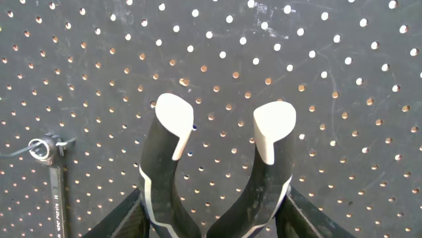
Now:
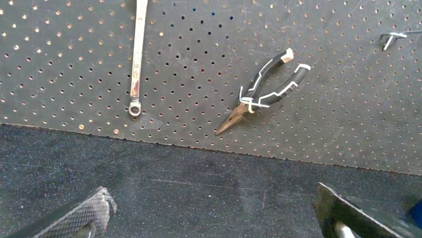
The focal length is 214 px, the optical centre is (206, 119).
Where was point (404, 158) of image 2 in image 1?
out of view
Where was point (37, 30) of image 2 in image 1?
out of view
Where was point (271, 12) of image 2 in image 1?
[227, 183]
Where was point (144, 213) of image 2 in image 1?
out of view
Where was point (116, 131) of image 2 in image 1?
out of view
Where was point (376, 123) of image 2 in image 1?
out of view
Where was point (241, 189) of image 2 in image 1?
out of view
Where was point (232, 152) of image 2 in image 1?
out of view
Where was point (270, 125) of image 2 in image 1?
out of view
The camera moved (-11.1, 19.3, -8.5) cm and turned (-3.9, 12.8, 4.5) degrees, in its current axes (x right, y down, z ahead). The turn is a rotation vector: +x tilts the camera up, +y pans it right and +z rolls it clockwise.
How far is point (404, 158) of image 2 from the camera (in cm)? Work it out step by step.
In image 1: out of view, so can't triangulate
Depth by eye ≈ 41.6 cm
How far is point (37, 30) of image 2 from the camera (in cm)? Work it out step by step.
In image 1: out of view, so can't triangulate
Depth by eye ≈ 27.1 cm
